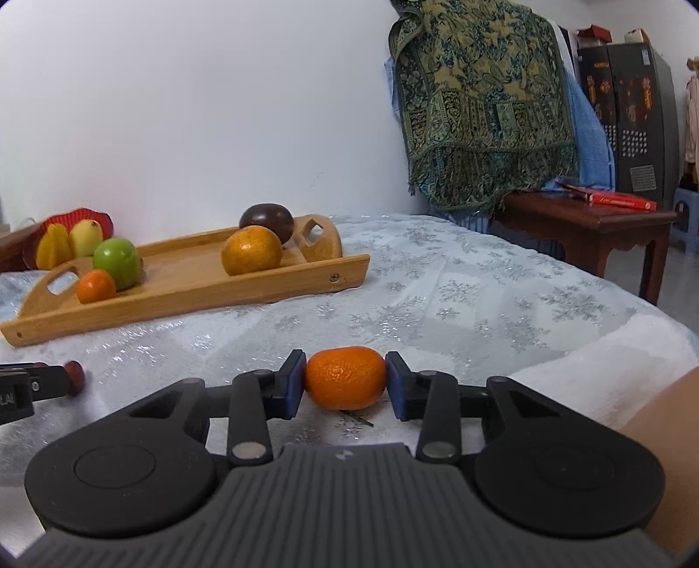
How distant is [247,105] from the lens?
2.087ft

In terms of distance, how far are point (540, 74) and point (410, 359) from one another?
96.5 cm

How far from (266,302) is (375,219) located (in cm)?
38.5

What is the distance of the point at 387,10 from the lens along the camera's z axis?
62.9 centimetres

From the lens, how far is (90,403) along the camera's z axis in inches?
5.87

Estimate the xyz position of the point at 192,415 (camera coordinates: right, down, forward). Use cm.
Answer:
(-3.8, 3.4, 7.0)

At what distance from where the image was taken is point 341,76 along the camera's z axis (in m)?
0.669

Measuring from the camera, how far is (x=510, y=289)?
263mm

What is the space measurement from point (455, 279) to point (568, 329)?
0.372ft

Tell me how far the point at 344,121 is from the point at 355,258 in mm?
569

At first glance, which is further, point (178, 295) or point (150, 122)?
point (150, 122)

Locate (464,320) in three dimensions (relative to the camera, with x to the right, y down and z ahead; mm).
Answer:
(84, 30, 220)

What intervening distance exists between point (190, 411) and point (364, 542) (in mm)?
54

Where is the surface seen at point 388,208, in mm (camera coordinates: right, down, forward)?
(108, -181, 812)

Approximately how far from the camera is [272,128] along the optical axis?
67.1 cm

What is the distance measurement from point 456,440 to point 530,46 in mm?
1065

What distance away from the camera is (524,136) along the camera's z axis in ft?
2.284

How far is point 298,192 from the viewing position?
29.01 inches

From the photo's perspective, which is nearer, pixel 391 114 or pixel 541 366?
pixel 541 366

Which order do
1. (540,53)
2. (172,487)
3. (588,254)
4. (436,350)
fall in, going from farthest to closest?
(540,53), (588,254), (436,350), (172,487)

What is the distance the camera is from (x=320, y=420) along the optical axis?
0.140m

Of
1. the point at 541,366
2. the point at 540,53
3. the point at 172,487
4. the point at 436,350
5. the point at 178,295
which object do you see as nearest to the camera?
the point at 172,487

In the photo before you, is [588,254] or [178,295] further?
[588,254]
